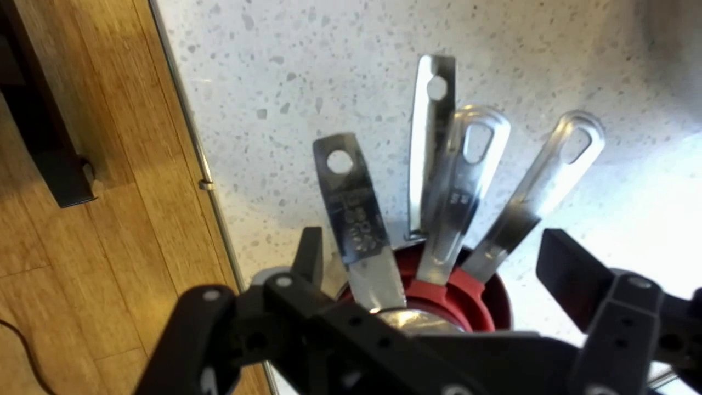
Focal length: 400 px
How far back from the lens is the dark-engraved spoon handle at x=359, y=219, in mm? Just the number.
159

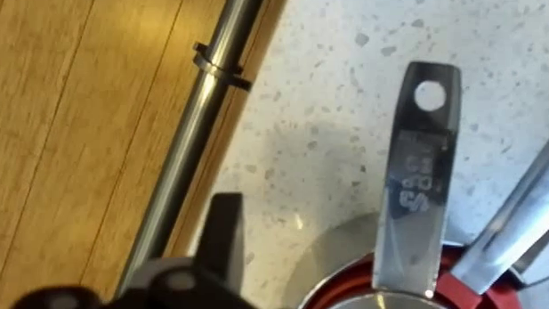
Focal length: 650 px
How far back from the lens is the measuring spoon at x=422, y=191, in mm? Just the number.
167

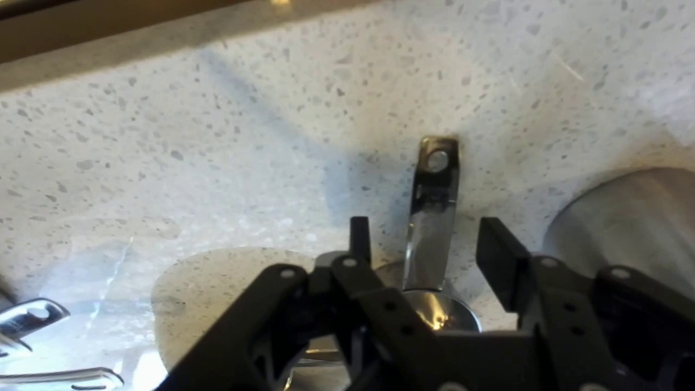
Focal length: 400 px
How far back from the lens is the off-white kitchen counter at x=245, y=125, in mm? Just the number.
150

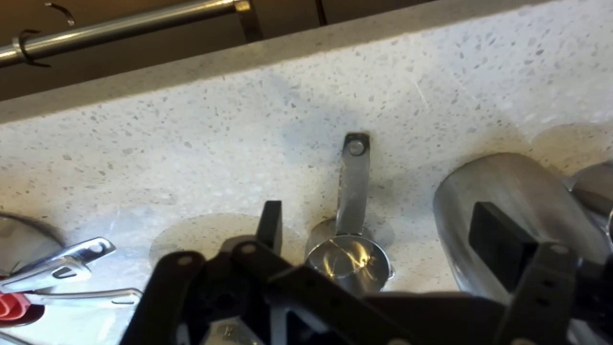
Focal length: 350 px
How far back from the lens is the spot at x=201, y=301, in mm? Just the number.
106

